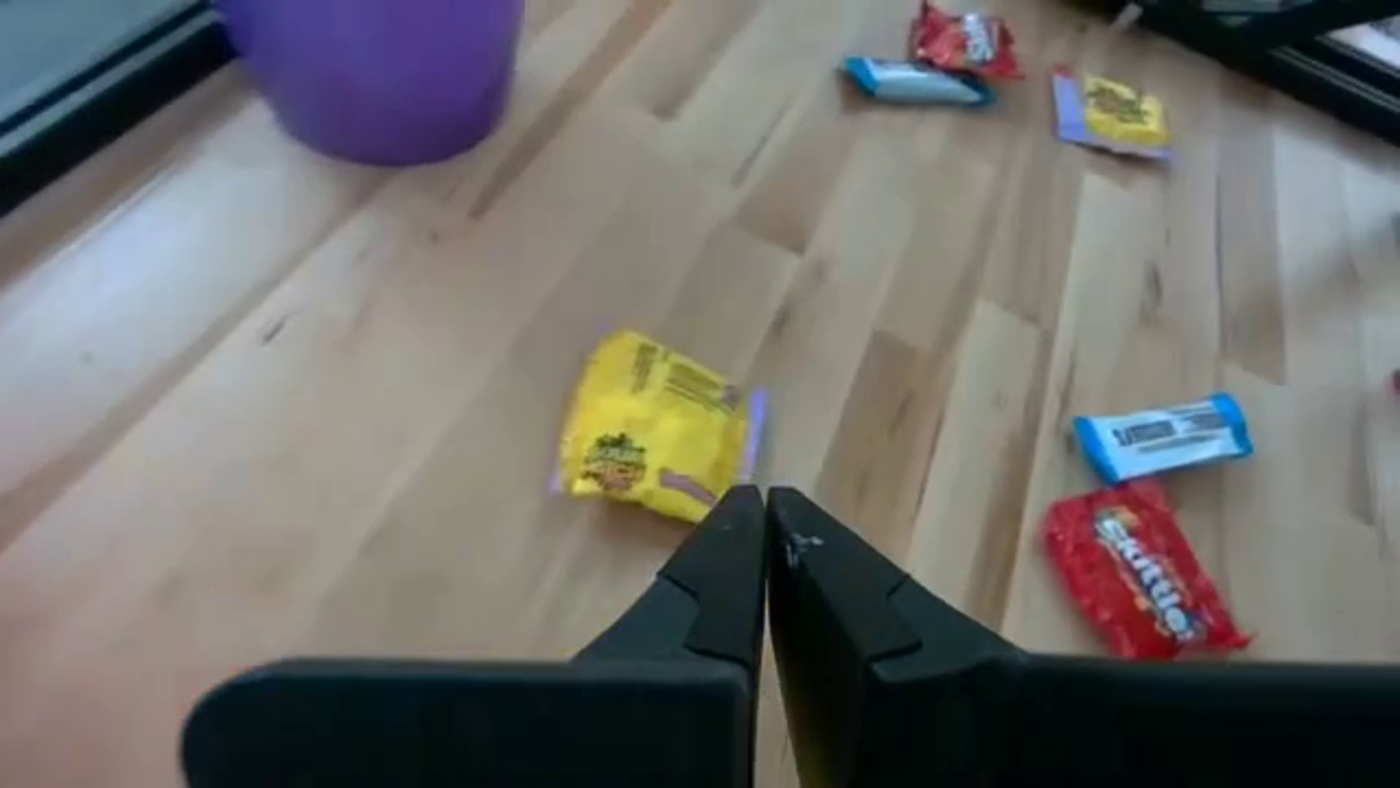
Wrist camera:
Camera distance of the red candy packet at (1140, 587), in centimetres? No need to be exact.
28

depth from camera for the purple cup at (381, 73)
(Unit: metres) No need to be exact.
0.27

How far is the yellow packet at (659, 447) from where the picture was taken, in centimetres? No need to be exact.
25

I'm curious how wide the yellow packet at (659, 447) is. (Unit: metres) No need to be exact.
0.07

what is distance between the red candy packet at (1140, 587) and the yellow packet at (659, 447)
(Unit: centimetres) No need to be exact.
20

